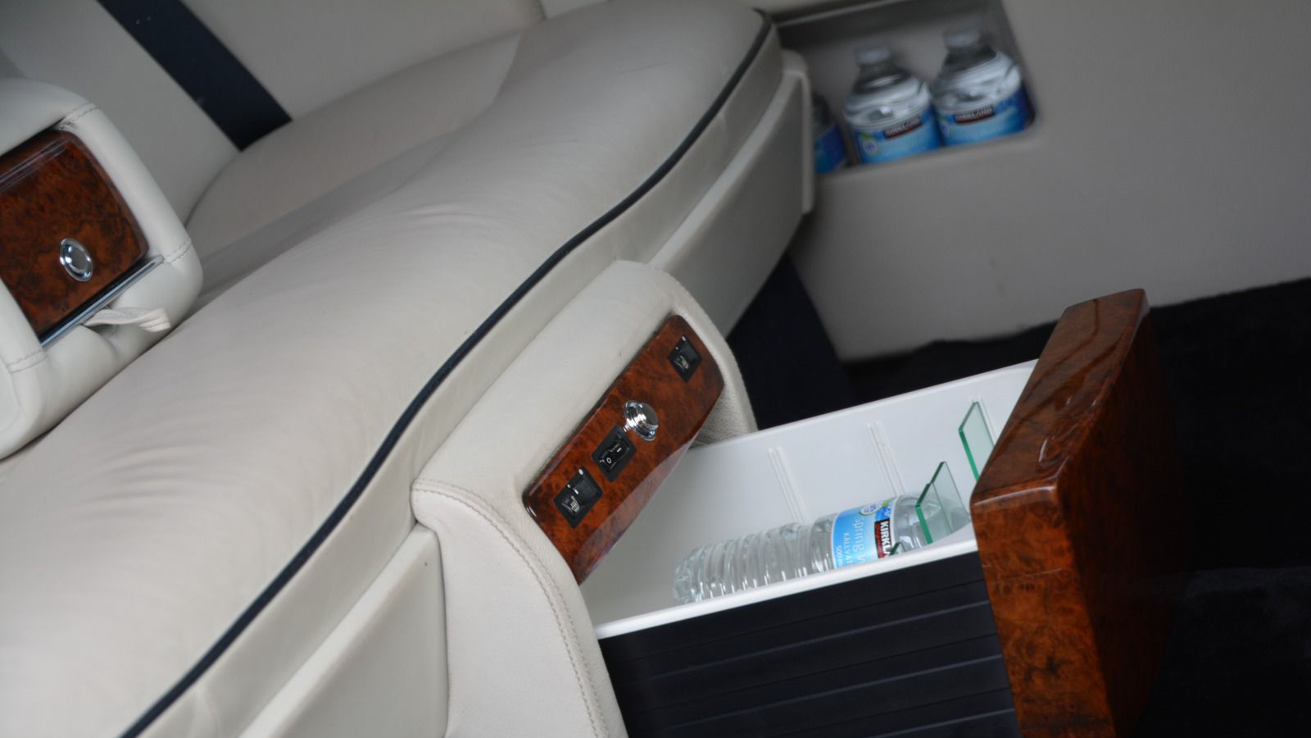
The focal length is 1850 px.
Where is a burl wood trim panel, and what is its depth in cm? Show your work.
Position in the image: (646, 457)
Edges: (560, 552), (699, 339)
Size in the image = sqrt((699 - 560)**2 + (552 - 339)**2) = 254 px
Real size ~ 15.9 cm
Distance = focal length * real size / size in the image = 1850 * 15.9 / 254 = 115.8 cm
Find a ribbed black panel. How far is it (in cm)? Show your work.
Position in the image: (825, 665)
Edges: (613, 681), (998, 645)
Size in the image = sqrt((998 - 613)**2 + (681 - 645)**2) = 387 px
Real size ~ 22.1 cm
Distance = focal length * real size / size in the image = 1850 * 22.1 / 387 = 105.6 cm
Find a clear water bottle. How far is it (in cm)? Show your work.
Position in the image: (800, 550)
Edges: (674, 582), (918, 521)
Size in the image = sqrt((918 - 674)**2 + (582 - 521)**2) = 252 px
Real size ~ 16.4 cm
Distance = focal length * real size / size in the image = 1850 * 16.4 / 252 = 120.4 cm
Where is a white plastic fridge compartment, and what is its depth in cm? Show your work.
Position in the image: (795, 495)
Edges: (582, 589), (1031, 369)
Size in the image = sqrt((1031 - 582)**2 + (589 - 369)**2) = 500 px
Real size ~ 33.4 cm
Distance = focal length * real size / size in the image = 1850 * 33.4 / 500 = 123.6 cm
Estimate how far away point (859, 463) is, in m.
1.227
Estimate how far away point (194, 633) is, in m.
0.942
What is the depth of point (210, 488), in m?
0.993
